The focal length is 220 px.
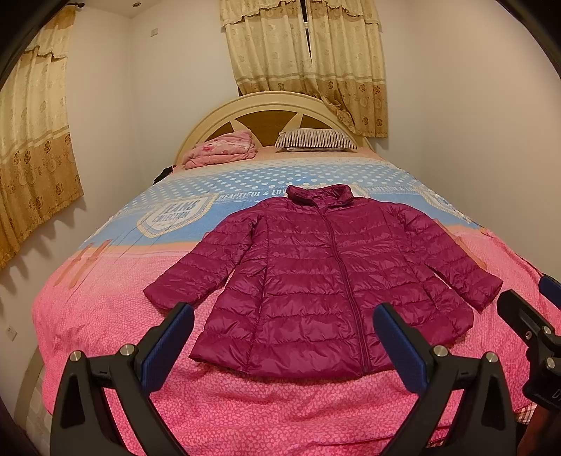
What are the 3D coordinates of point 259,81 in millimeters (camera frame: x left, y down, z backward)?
(198, -1441, -1563)

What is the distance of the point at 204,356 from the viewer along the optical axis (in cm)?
24.8

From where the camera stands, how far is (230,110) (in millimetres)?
1677

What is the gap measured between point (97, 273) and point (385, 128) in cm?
229.9

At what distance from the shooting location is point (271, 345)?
0.277 metres

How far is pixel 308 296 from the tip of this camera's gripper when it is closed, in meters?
0.225

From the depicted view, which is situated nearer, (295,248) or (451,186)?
(295,248)

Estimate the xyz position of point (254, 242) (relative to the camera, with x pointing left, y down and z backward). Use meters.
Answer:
(0.063, 0.006, -0.491)

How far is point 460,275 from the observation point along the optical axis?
33.6cm

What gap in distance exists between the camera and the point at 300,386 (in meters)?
0.238

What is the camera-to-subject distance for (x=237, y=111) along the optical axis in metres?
1.687

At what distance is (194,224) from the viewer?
65.7 cm

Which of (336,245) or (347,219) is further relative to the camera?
(347,219)

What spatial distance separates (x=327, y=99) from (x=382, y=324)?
206.1cm

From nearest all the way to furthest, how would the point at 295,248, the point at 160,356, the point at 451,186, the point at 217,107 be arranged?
the point at 160,356 < the point at 295,248 < the point at 451,186 < the point at 217,107

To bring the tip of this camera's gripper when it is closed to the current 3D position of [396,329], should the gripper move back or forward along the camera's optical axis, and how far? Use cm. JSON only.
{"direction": "back", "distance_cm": 5.0}

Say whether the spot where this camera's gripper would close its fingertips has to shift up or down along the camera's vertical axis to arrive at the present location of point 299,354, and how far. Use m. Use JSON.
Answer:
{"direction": "down", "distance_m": 0.118}

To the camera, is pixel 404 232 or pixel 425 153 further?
pixel 425 153

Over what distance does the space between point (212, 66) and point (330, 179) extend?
1.708 meters

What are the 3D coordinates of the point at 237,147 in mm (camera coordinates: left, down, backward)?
(334, -696, -1489)

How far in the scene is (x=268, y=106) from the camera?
1660 millimetres

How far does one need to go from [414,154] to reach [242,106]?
5.875 feet

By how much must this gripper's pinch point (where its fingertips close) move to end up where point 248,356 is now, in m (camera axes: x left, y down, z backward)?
(0.045, 0.124, -0.130)

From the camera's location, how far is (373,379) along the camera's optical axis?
230 millimetres

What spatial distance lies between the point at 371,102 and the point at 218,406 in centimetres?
220.3

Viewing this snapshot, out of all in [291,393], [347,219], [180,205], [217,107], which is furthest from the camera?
[217,107]

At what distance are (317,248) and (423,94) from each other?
2182 millimetres
